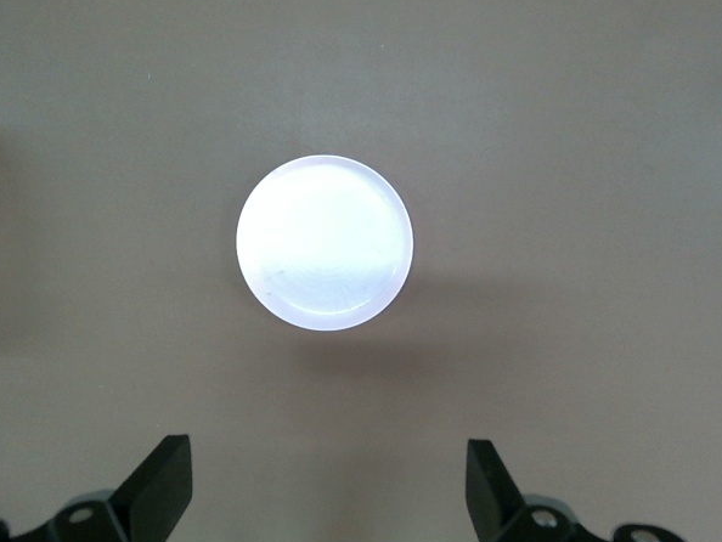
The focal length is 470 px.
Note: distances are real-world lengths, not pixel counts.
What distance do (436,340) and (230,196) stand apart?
276 mm

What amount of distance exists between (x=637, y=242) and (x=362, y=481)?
415mm

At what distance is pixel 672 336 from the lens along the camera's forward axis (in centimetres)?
52.1

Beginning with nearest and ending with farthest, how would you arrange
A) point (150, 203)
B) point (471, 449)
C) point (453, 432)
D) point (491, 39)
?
point (471, 449) → point (491, 39) → point (150, 203) → point (453, 432)

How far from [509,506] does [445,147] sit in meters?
0.426

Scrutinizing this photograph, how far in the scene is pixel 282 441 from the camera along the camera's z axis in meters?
0.552

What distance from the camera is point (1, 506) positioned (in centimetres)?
57.3

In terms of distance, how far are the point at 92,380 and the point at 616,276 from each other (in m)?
0.606

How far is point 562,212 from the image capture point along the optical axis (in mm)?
501

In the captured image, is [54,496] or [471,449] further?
[54,496]

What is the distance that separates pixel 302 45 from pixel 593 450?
0.557 metres

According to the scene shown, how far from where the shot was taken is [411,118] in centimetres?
48.8

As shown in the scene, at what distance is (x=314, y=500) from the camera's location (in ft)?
1.850

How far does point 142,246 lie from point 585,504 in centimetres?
59.9

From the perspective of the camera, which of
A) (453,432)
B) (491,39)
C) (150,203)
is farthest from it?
(453,432)

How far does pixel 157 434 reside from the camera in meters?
0.553

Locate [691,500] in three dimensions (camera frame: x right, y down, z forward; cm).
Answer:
(39.8, 27.6, 55.4)

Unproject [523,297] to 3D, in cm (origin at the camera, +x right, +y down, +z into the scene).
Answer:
(17.9, 2.9, 51.7)

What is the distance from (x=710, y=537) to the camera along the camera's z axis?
561 millimetres

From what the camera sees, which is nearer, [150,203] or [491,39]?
[491,39]

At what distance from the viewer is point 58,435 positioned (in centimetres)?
55.6

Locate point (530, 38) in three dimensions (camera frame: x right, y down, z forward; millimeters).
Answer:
(171, -234, 472)

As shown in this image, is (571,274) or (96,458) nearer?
(571,274)
